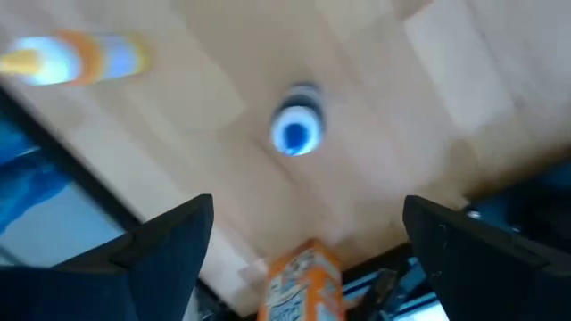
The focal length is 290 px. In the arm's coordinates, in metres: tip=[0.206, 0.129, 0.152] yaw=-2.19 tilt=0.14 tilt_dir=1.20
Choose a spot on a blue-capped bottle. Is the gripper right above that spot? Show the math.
Blue-capped bottle: at (294, 133)
Going straight down, the gripper lands at: (318, 145)
Error right in the picture ≈ -0.014 m
Error up in the picture ≈ 0.008 m
Picture right, in the arm's axes = (cos(yaw), sin(yaw)) = (cos(-2.19), sin(-2.19)) = (-0.580, -0.814)
Picture up, in the arm's axes = (-sin(yaw), cos(yaw)) = (0.814, -0.580)
Move = error right × picture right + error up × picture up = -0.014 × (-0.580, -0.814) + 0.008 × (0.814, -0.580) = (0.015, 0.007) m
Goal = tip + move = (0.206, 0.129) + (0.015, 0.007) = (0.221, 0.136) m
Length of the move = √(0.015² + 0.007²) = 0.017 m
Lined up (within 0.02 m)? 0.017 < 0.02, so yes
